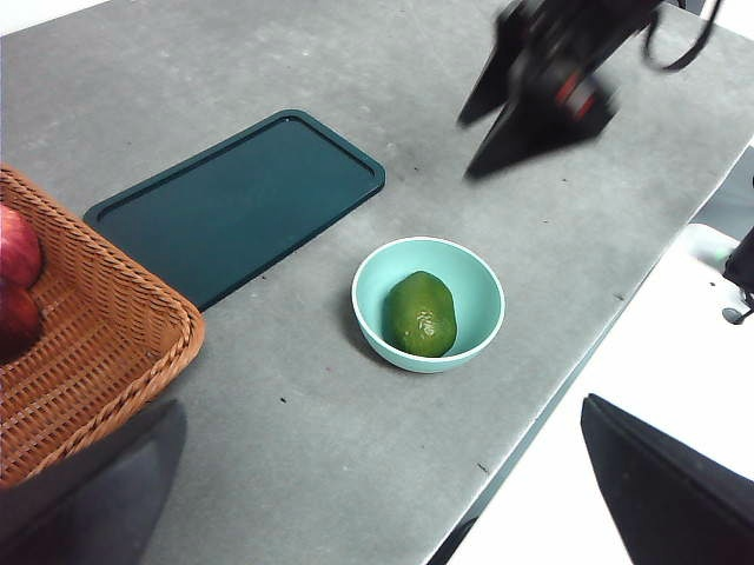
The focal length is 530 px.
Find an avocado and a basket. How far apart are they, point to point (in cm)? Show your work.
Avocado: pixel (421, 313), depth ≈ 42.0 cm
Basket: pixel (83, 341), depth ≈ 42.1 cm
Offset across the image ≈ 26.5 cm
Depth offset = 42.1 - 42.0 = 0.1 cm
Total distance = sqrt(offset across the image^2 + depth offset^2) = sqrt(26.5^2 + 0.1^2) = 26.5 cm
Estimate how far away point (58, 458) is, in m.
0.317
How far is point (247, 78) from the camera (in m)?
0.667
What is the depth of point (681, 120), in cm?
68.3
